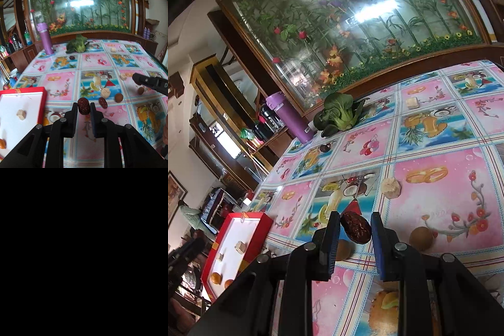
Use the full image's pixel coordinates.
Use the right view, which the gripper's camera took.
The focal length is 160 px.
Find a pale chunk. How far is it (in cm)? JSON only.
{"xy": [390, 189], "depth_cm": 17.9}
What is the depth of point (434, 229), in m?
0.131
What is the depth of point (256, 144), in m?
1.744
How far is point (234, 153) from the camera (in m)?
3.463
